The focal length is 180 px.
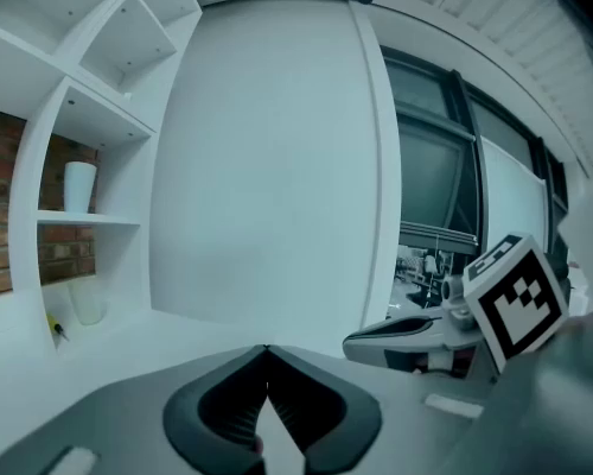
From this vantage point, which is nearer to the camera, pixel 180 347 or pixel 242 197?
pixel 180 347

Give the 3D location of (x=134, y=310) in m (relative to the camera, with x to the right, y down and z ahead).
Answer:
(-0.434, 0.189, 0.340)

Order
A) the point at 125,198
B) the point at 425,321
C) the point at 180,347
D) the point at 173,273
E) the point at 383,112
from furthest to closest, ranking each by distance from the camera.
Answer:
the point at 383,112
the point at 173,273
the point at 125,198
the point at 180,347
the point at 425,321

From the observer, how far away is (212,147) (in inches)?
28.24

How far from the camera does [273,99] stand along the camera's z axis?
739mm

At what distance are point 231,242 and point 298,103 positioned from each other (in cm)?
70.4

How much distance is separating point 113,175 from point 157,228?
39.2cm

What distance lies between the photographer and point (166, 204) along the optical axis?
0.698 meters

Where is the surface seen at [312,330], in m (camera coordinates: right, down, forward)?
(0.081, 0.419, 0.746)

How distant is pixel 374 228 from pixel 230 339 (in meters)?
0.700

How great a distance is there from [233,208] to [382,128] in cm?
78.6

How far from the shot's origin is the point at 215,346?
298mm

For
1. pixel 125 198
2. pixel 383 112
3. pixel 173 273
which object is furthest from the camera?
pixel 383 112

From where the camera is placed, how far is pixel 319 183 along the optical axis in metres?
0.751

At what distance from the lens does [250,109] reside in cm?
73.1

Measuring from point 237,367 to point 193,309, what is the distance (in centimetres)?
82.3

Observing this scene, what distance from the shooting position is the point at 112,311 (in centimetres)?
29.1

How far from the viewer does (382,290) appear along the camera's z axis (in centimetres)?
76.4

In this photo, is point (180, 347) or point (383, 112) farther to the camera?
point (383, 112)

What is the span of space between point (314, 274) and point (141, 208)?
656mm

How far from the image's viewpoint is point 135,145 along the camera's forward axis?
1.169 feet

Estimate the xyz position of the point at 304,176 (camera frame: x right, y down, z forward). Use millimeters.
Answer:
(35, -257, 746)

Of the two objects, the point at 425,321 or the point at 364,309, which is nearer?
the point at 425,321
